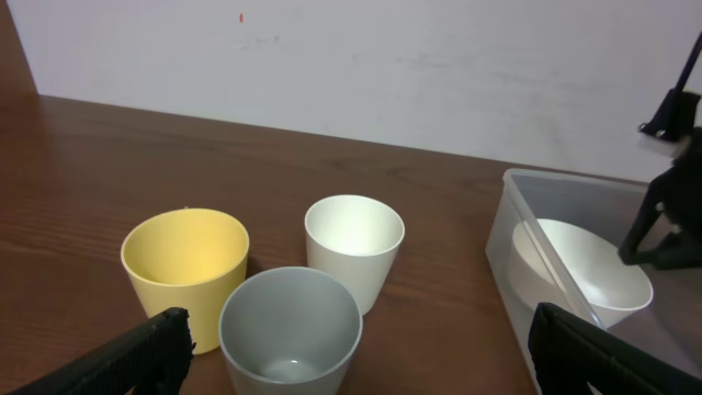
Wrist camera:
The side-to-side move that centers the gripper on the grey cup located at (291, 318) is 4.2 cm to the left.
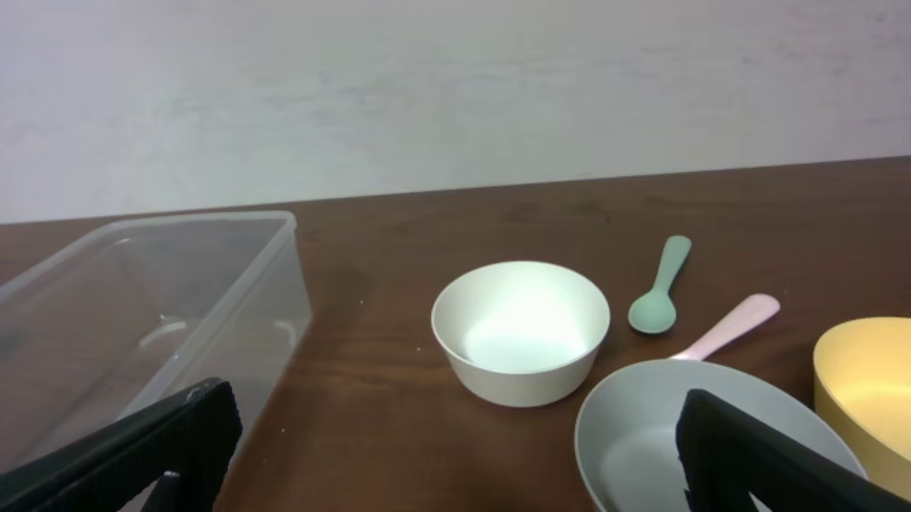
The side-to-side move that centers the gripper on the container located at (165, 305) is 26.1 cm to the left.
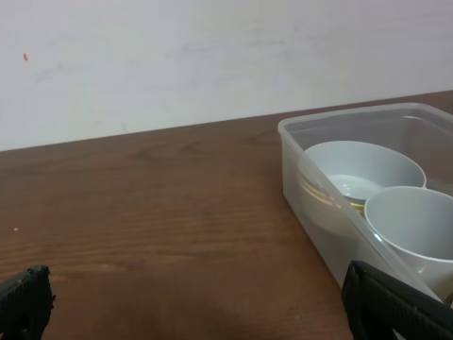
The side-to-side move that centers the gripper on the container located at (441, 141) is 26.7 cm to the right.
